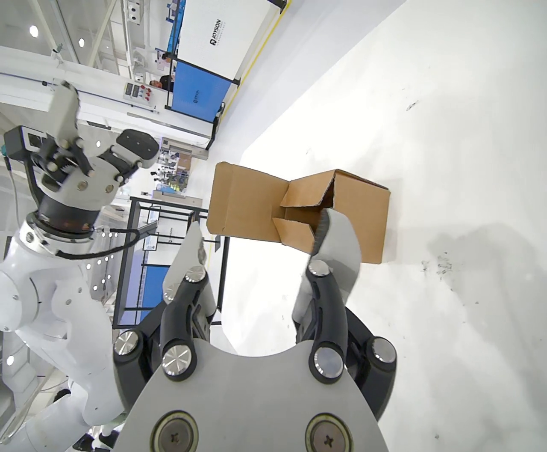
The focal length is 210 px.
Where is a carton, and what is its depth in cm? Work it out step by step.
Position in the image: (253, 204)
Edge pixels: (212, 192), (386, 221)
Size in the image = √((386 − 212)² + (221 − 192)²) = 176 px
Physical size ≈ 19.3 cm
Depth = focal length × physical size / size in the image = 210 × 19.3 / 176 = 23.0 cm
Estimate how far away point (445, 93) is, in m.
0.17
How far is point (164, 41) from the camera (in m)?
3.74
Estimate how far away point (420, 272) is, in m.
0.18
